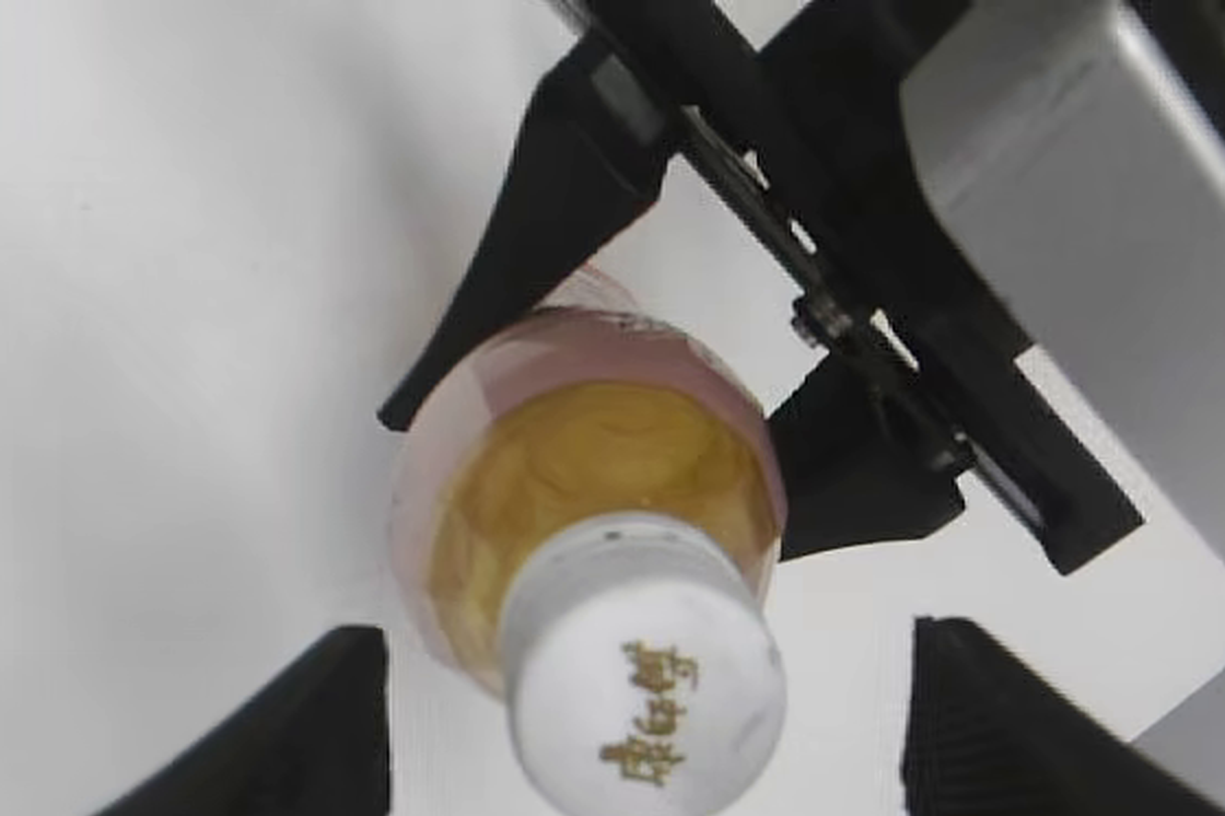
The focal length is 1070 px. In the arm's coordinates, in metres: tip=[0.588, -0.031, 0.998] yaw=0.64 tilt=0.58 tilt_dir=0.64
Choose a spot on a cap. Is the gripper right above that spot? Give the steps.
Cap: at (635, 646)
Spot straight below the gripper: (657, 710)
Offset right in the picture ≈ -0.003 m
Offset up in the picture ≈ 0.010 m
Picture right, in the arm's axes = (cos(yaw), sin(yaw)) = (cos(0.64), sin(0.64)) = (0.802, 0.597)
Picture up, in the arm's axes = (-sin(yaw), cos(yaw)) = (-0.597, 0.802)
Move = offset right * picture right + offset up * picture up = -0.003 * (0.802, 0.597) + 0.010 * (-0.597, 0.802) = (-0.008, 0.006) m
Target = tip + move = (0.588, -0.031) + (-0.008, 0.006) = (0.580, -0.025) m
Length of the move = sqrt((-0.008)^2 + 0.006^2) = 0.010 m
Lined up (within 0.02 m)? 0.010 < 0.02, so yes
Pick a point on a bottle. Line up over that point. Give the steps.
Bottle: at (587, 519)
Spot straight below the gripper: (657, 710)
Offset right in the picture ≈ 0.005 m, after correcting for the viewing angle (in raw pixels, the point is left of the landing spot)
Offset up in the picture ≈ 0.012 m
Picture right, in the arm's axes = (cos(yaw), sin(yaw)) = (cos(0.64), sin(0.64)) = (0.802, 0.597)
Picture up, in the arm's axes = (-sin(yaw), cos(yaw)) = (-0.597, 0.802)
Move = offset right * picture right + offset up * picture up = 0.005 * (0.802, 0.597) + 0.012 * (-0.597, 0.802) = (-0.003, 0.013) m
Target = tip + move = (0.588, -0.031) + (-0.003, 0.013) = (0.585, -0.018) m
Length of the move = sqrt((-0.003)^2 + 0.013^2) = 0.013 m
Already lined up (within 0.02 m)? 0.013 < 0.02, so yes
